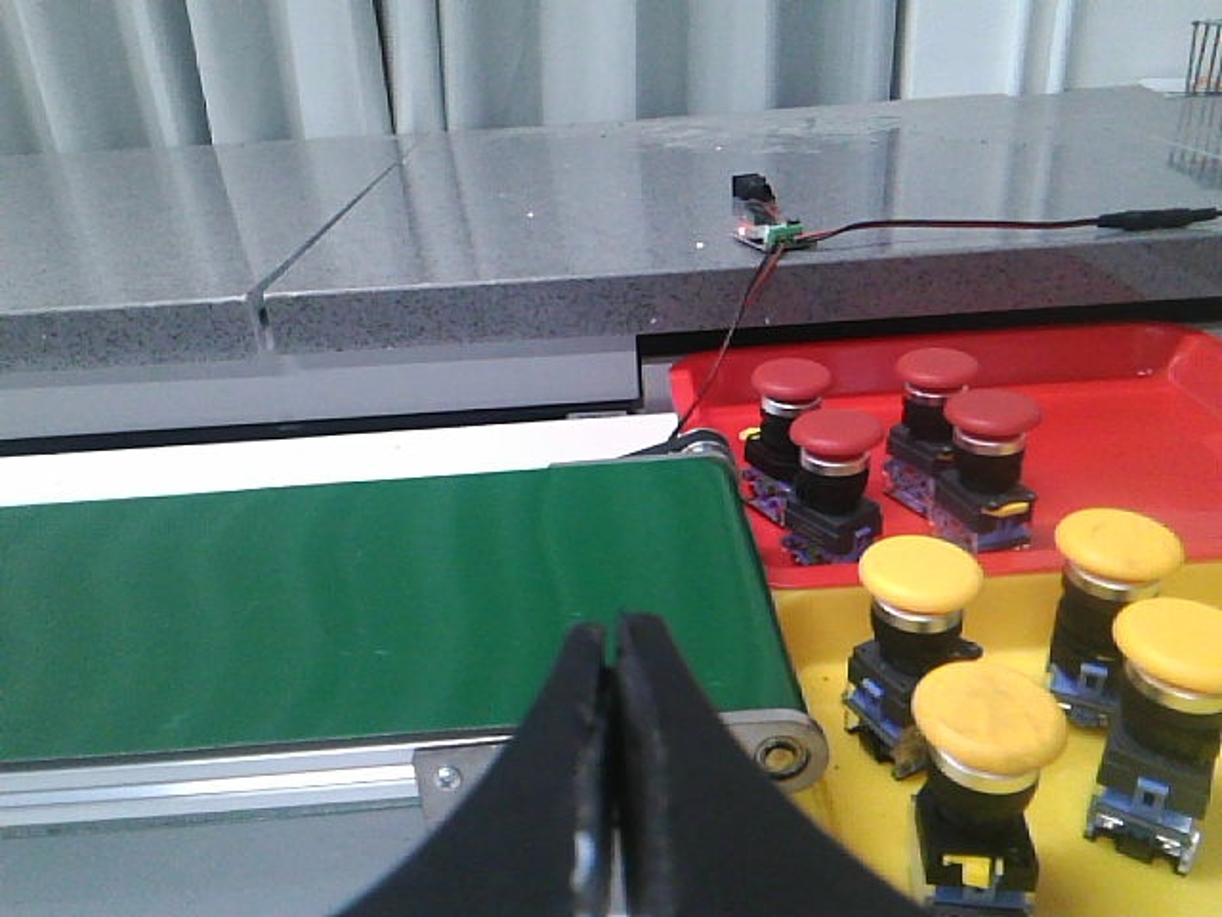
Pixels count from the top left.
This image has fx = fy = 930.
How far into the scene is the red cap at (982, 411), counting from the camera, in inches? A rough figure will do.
15

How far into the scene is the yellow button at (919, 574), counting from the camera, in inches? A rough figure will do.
12

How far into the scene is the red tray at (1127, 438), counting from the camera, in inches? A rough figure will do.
20

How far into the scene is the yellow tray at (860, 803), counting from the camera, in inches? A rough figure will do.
12

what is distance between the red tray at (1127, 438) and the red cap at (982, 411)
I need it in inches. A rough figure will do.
7

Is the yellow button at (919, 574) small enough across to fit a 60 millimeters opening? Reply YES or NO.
YES

